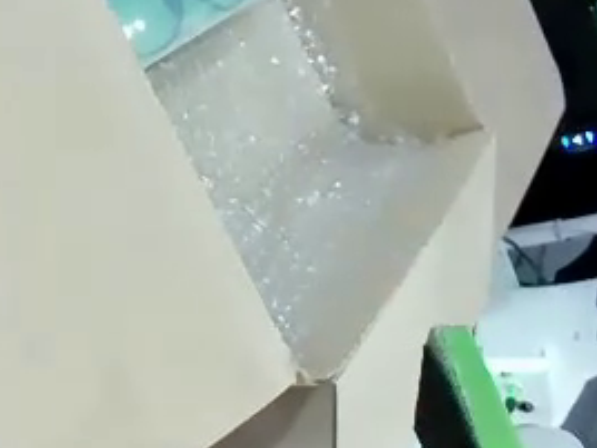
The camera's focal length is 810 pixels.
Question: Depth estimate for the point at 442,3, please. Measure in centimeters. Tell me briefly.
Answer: It's about 73.3 centimeters away.

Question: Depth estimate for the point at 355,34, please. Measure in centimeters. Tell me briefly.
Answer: It's about 51.0 centimeters away.

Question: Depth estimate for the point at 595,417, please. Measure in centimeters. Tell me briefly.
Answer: It's about 359.3 centimeters away.

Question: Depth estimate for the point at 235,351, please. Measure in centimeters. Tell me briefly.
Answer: It's about 29.6 centimeters away.

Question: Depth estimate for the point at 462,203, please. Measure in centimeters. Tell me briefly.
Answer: It's about 44.3 centimeters away.

